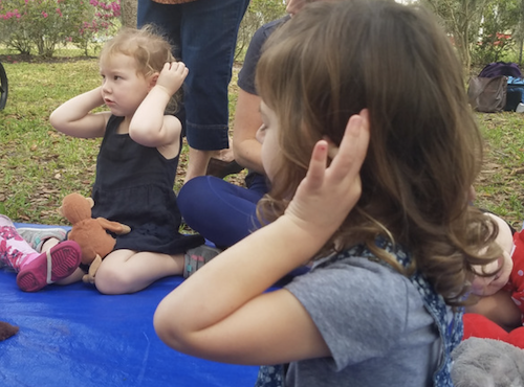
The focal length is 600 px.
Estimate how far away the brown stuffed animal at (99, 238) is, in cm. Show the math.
Edge pixels: (60, 208), (114, 246)
Actual span: about 25.1 cm
Span in the image = sqrt((114 - 60)^2 + (246 - 208)^2) = 66 px
Distance = focal length * actual span / span in the image = 600 * 25.1 / 66 = 228.2 cm
